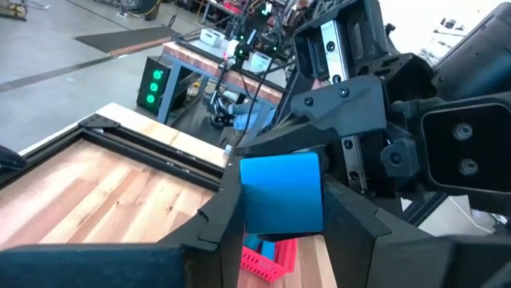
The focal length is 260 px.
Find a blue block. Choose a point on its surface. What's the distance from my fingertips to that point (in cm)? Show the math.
Where the fingertips would meet: at (281, 191), depth: about 11.0 cm
Blue block: at (281, 178), depth: about 10.0 cm
Ahead = object depth - fingertip depth = 10.0 - 11.0 = -1.0 cm
Right of the fingertips: about -0.1 cm
Down from the fingertips: about -0.7 cm
Straight-line distance = sqrt(ahead^2 + right^2 + down^2) = sqrt((-1.0)^2 + (-0.1)^2 + (-0.7)^2) = 1.2 cm
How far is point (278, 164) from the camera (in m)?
0.101
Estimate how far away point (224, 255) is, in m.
0.068
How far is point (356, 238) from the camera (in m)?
0.068
